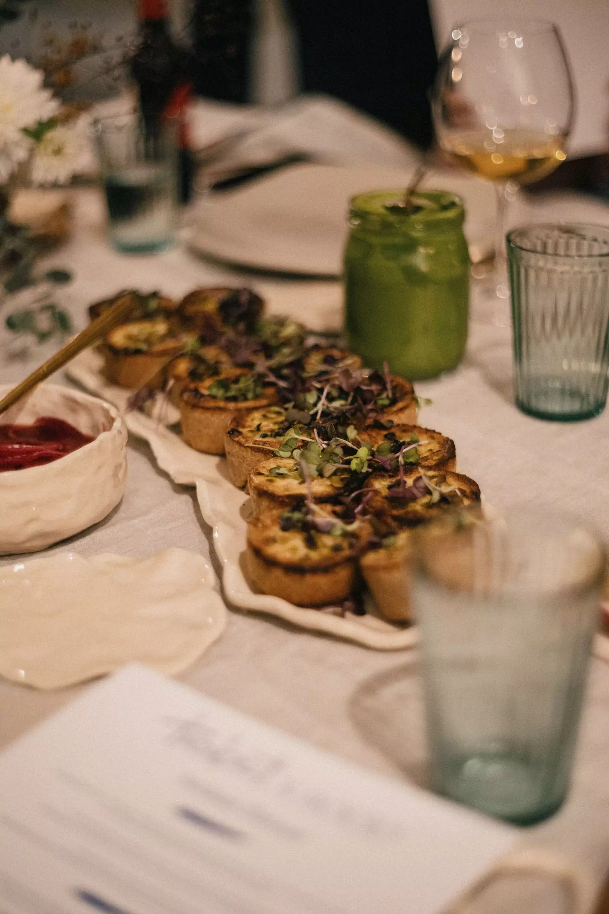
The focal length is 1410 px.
[INFO] distance from the small glass cup at pixel <506, 654> to the green glass jar at pixel <406, 282>: 39cm
[INFO] the wine glass longest visible dimension: 22cm
[INFO] the green glass jar length: 12cm
